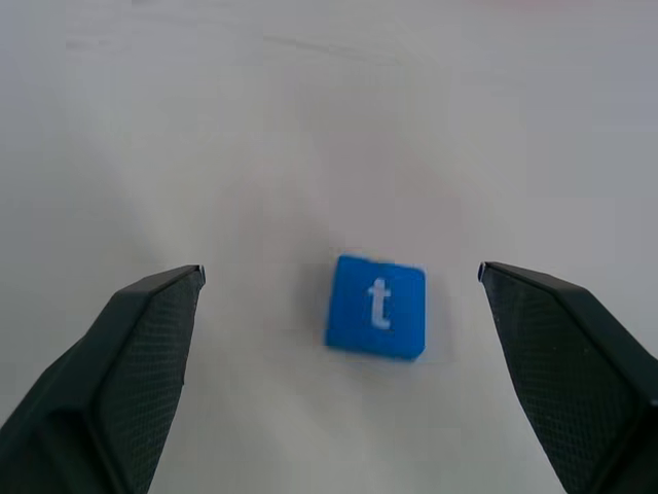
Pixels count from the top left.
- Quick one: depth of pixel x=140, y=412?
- 66 millimetres
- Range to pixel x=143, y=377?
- 68 millimetres
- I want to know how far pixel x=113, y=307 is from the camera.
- 71 millimetres
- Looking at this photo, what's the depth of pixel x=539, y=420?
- 76 millimetres
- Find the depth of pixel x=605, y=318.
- 68 millimetres
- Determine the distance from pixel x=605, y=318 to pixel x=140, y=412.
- 79 millimetres
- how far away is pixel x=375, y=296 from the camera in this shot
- 140 millimetres
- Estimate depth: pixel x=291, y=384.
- 132 millimetres
